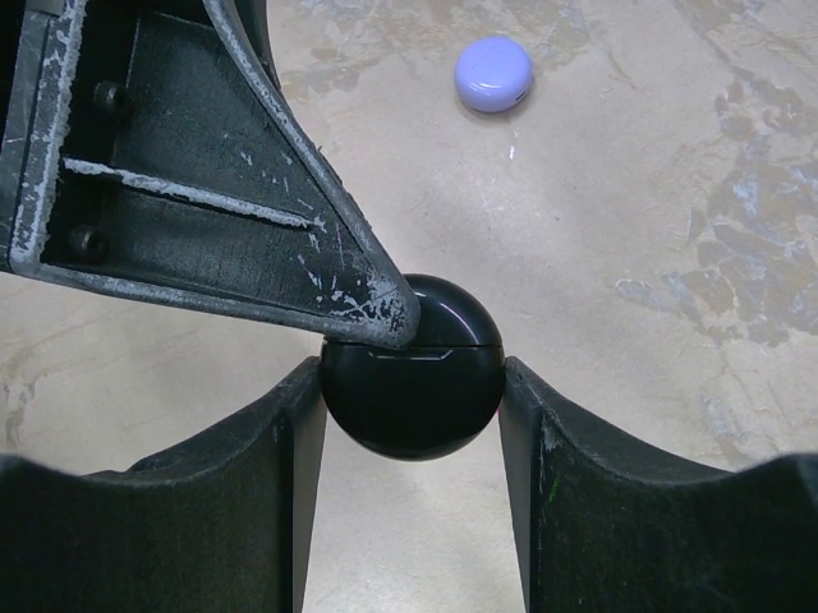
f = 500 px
Prompt: What's the distance from my viewpoint to the lilac earbud (inches)? Roughly is fine.
Response: 12

Prompt: Please work out how wide the lilac earbud is. I need it in inches. Roughly is fine.
Response: 2

